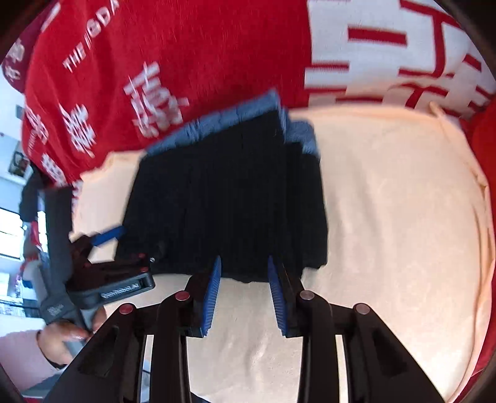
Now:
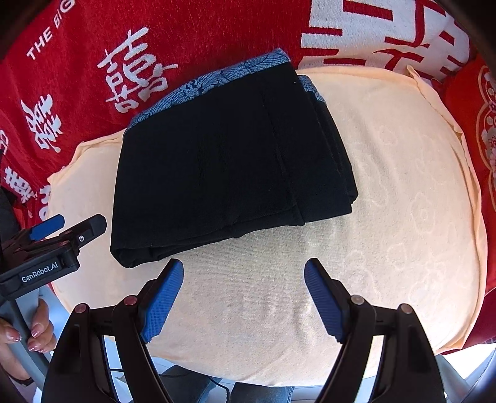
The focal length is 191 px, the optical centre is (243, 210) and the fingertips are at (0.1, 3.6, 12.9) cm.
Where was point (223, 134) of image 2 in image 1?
[205, 183]
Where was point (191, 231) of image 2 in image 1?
[172, 266]
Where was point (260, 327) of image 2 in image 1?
[216, 358]
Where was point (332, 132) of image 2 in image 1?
[307, 189]
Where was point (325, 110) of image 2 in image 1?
[310, 163]
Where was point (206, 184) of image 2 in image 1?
[185, 225]
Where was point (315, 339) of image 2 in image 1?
[262, 383]
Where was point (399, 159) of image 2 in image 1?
[398, 219]
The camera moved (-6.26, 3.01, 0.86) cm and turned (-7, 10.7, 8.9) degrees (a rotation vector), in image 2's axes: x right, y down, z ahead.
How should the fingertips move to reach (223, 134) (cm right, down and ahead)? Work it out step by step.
Same point in image 1: (205, 183)
Lens distortion: small
Without the rotation = (205, 183) rotated by (7, -10.7, -8.9) degrees = (159, 166)
Parallax in x = 159 - 223 = -64 px
Pixels from centre = 159 - 243 = -84 px
Depth = (focal length * move right - pixels from centre * move ahead) / parallax = (191 * (-6.26) - (-84) * 0.86) / (-64) = (-1195.66 - (-72.24)) / (-64) = -1123.42 / (-64) = 17.6 cm
Right of the camera ~ -2.0 cm
Down from the camera ~ -7.4 cm
Offset = (right, down, depth) - fingertips = (-2.0, -7.4, 17.6) - (0.1, 3.6, 12.9) = (-2.1, -11.0, 4.7) cm
Between the fingers? no
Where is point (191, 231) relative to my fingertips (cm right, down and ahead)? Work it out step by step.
Same point in image 1: (172, 266)
Lens distortion: too large to triangulate
Estimated depth ~ 17.2 cm
Right of the camera ~ -4.8 cm
Down from the camera ~ 2.0 cm
Offset = (right, down, depth) - fingertips = (-4.8, 2.0, 17.2) - (0.1, 3.6, 12.9) = (-4.9, -1.6, 4.3) cm
Between the fingers? no
